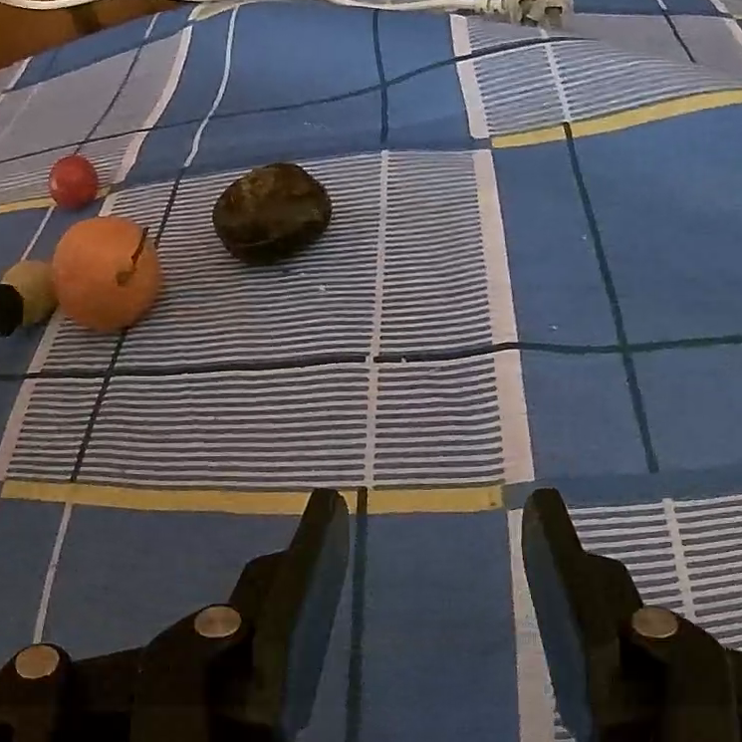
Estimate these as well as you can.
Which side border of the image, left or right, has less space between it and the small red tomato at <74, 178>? Left.
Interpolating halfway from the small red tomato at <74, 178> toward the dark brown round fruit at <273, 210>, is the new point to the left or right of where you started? Right.
